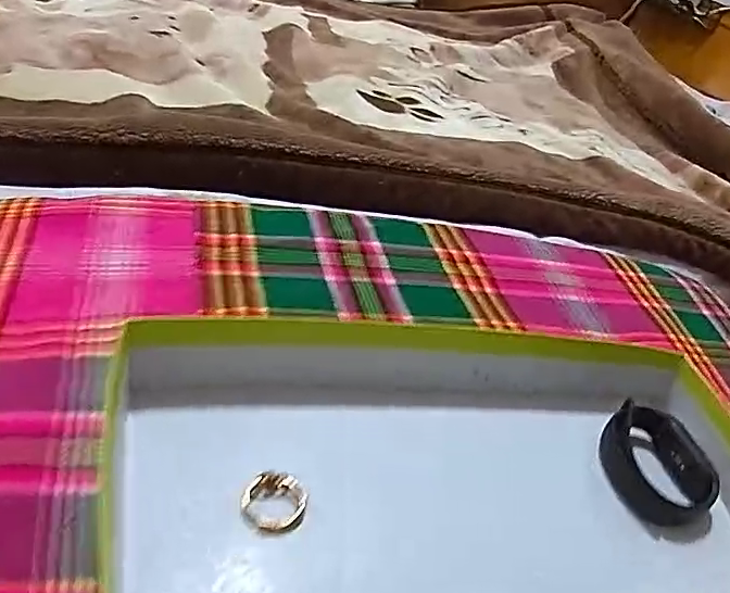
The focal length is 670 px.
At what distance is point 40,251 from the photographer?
329 millimetres

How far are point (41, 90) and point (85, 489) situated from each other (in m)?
0.620

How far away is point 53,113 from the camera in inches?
24.53

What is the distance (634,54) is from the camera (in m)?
1.592

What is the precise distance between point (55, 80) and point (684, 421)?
29.19 inches

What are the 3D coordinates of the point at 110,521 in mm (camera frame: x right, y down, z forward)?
(-71, 60, 168)

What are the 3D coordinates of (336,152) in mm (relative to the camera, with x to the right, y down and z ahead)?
(-23, -123, 558)

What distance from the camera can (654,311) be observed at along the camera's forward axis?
42.5cm

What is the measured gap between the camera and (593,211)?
60.6 cm

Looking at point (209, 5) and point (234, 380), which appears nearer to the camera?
point (234, 380)

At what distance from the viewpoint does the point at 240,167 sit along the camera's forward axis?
0.526 meters

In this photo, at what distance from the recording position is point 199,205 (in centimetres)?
39.4

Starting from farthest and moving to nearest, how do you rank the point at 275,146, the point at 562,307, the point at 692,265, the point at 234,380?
the point at 692,265, the point at 275,146, the point at 562,307, the point at 234,380

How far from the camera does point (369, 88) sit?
988 mm

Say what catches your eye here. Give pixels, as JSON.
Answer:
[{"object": "small gold ring", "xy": [275, 501]}, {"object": "black looped wristband", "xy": [658, 466]}]

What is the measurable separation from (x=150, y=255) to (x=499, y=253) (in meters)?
0.218

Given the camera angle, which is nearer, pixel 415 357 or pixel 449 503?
pixel 449 503

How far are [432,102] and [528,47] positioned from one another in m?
0.787
